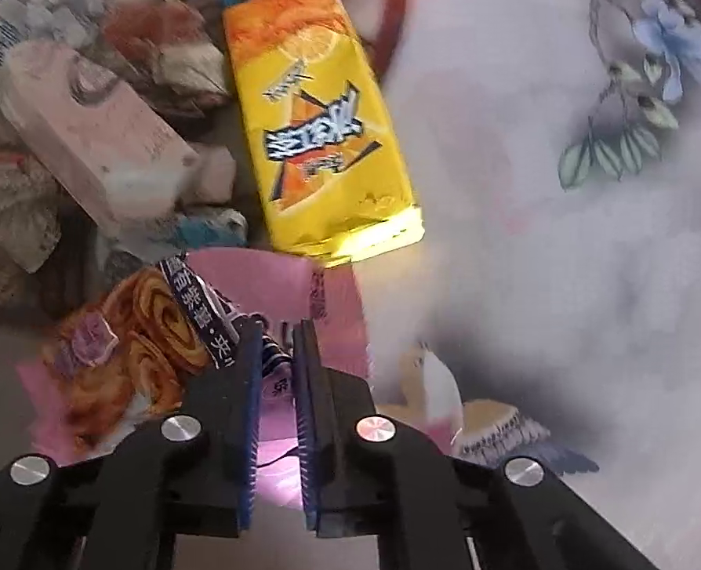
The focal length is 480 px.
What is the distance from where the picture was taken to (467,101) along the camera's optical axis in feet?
0.69

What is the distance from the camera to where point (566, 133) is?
19.9 centimetres

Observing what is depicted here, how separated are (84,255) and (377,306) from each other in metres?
0.16

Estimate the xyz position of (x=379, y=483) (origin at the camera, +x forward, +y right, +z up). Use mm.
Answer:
(76, 6, -33)

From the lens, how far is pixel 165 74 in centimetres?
19.6

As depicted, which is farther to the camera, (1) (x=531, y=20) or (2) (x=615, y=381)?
(1) (x=531, y=20)

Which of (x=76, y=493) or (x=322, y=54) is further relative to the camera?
(x=322, y=54)

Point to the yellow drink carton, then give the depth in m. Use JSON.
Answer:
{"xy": [322, 129], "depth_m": 0.180}

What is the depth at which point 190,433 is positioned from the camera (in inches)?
3.00

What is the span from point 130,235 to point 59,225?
73 millimetres

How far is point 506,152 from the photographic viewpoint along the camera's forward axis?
203mm

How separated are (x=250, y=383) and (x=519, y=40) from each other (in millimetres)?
214

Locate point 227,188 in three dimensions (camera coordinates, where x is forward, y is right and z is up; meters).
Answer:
(0.202, -0.053, 0.042)

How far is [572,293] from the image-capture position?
0.607 ft

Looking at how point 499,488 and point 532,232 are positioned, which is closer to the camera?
point 499,488

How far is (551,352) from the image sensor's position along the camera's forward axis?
0.596 feet

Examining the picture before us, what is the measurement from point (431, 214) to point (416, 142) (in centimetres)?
3.6

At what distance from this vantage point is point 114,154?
17.7cm

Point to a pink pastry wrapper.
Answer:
(134, 357)
